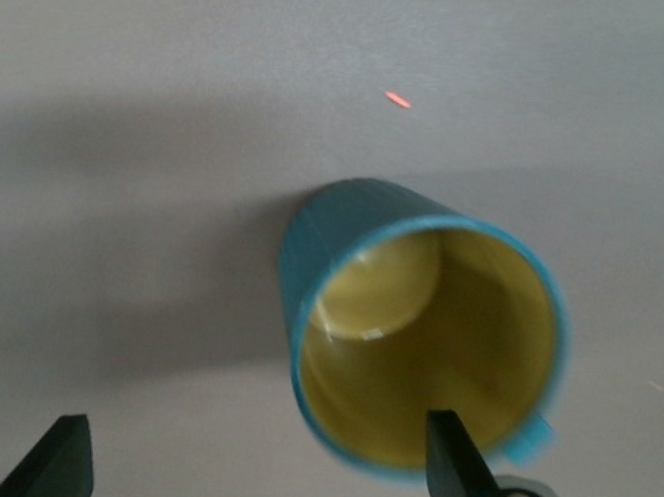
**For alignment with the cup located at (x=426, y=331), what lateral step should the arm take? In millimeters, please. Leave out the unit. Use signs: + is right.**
+68

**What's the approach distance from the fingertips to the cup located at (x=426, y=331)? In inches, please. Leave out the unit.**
3.2

